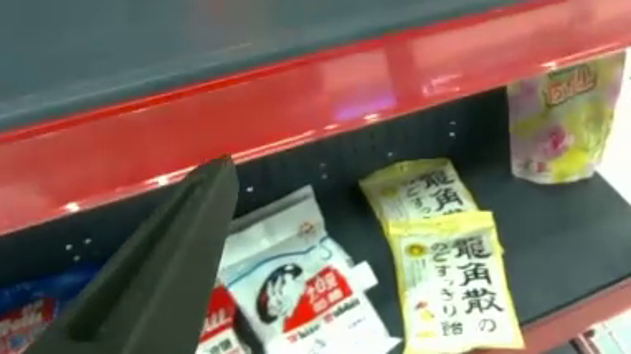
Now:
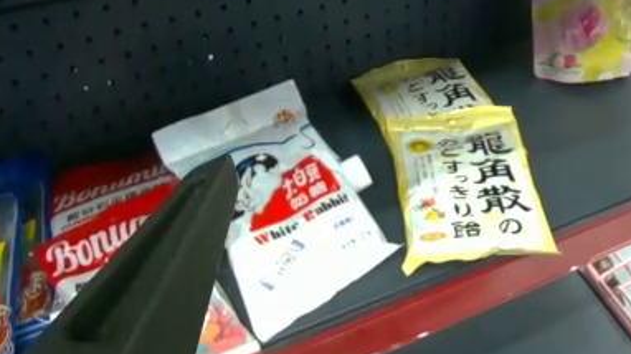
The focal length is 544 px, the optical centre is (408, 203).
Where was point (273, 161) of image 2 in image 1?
[298, 270]
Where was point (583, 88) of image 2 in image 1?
[553, 188]
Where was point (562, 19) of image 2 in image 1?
[534, 135]
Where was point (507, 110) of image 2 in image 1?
[488, 214]
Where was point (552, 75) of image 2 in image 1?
[527, 176]
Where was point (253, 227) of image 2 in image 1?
[285, 329]
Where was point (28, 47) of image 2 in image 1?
hidden
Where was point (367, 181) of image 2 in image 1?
[373, 281]
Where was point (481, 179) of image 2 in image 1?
[465, 282]
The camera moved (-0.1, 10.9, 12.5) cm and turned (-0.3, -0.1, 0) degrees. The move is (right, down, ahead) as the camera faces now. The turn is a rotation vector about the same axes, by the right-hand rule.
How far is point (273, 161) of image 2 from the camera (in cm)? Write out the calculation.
In image 1: (298, 270)
Lens distortion: small
Corrected for the turn = (298, 270) rotated by (0.3, 0.1, 0) degrees = (299, 267)
Parallax in y = 267 - 161 = 106 px
Pixels from centre = 267 - 203 = 64 px
Depth = (focal length * move down - pixels from centre * move ahead) / parallax = (544 * 10.9 - 64 * 12.5) / 106 = (5929.6 - 800) / 106 = 5129.6 / 106 = 48.4 cm
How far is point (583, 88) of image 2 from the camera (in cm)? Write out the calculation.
In image 1: (553, 188)
Lens distortion: small
Corrected for the turn = (553, 188) rotated by (0.3, 0.1, 0) degrees = (554, 185)
Parallax in y = 185 - 88 = 97 px
Pixels from centre = 185 - 203 = -18 px
Depth = (focal length * move down - pixels from centre * move ahead) / parallax = (544 * 10.9 - (-18) * 12.5) / 97 = (5929.6 - (-225)) / 97 = 6154.6 / 97 = 63.4 cm
